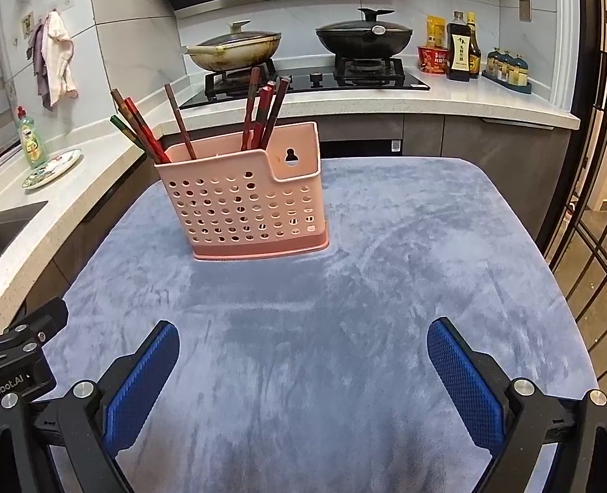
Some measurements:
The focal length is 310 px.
Q: I need to know: is point (281,30) over 50 centimeters from the camera?
A: yes
Q: How far is point (382,325) from me, looking through this camera?
A: I'd say 29.4 centimeters.
Q: Which is closer: point (529,388), point (389,21)?
A: Point (529,388) is closer to the camera.
Q: How far off is point (264,293) from whoever took this picture?
A: I'd estimate 34.6 centimeters.
Q: point (382,269) or point (238,425) nearer to camera
A: It's point (238,425).
Q: How far is point (281,30) away from point (382,269)?
A: Roughly 117.2 centimeters in a straight line.
